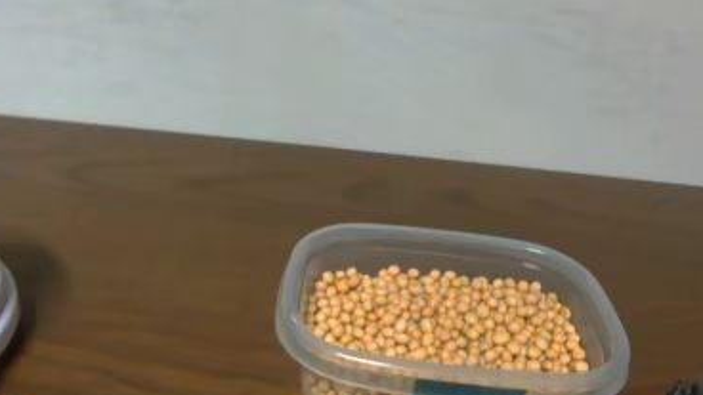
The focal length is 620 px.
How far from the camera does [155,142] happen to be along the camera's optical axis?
60.0cm

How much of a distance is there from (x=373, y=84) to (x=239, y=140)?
0.470ft

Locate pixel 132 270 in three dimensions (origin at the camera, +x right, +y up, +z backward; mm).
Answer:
(-147, -49, -411)

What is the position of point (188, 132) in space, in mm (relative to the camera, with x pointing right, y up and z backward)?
(-164, 64, -623)

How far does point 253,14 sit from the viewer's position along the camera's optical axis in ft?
1.878

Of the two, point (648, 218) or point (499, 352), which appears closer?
point (499, 352)

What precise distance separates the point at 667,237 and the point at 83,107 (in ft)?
1.826

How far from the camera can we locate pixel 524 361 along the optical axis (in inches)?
11.18

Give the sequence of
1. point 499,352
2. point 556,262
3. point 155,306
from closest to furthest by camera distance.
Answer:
point 499,352 < point 556,262 < point 155,306

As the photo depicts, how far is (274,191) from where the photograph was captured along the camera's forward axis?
52.9cm

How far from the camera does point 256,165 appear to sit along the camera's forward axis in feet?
1.878

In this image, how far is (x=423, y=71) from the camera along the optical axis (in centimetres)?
59.9

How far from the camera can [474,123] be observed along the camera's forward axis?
0.624 m

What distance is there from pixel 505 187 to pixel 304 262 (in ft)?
1.087

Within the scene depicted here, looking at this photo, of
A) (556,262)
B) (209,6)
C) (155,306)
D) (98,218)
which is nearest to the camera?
(556,262)

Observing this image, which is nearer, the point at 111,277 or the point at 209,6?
the point at 111,277

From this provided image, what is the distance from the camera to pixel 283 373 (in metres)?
0.338

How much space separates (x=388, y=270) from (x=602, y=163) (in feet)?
1.297

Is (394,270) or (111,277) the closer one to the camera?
(394,270)

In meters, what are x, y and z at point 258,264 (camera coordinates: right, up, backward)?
(-0.065, -0.047, -0.431)

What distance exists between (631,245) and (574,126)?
152 millimetres

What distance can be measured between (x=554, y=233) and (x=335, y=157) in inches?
8.48

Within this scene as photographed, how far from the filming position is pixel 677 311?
0.441 m
